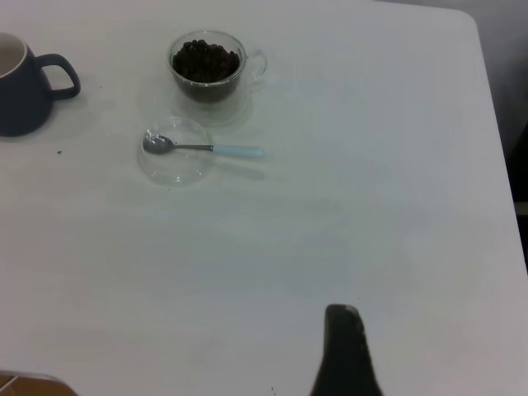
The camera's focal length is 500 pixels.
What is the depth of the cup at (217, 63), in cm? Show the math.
Actual size ~ 8.1 cm
Edges: (199, 31), (233, 91)
Size in pixels = sqrt((233 - 199)**2 + (91 - 31)**2) = 69 px
Distance from the camera = focal length * actual size / size in pixels = 500 * 8.1 / 69 = 58.7 cm
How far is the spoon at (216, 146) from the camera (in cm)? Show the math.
Actual size ~ 13.5 cm
Edges: (143, 143), (261, 148)
Size in pixels = sqrt((261 - 143)**2 + (148 - 143)**2) = 118 px
Distance from the camera = focal length * actual size / size in pixels = 500 * 13.5 / 118 = 57.2 cm
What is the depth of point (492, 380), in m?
0.451
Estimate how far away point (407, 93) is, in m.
0.634
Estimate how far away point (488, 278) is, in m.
0.504
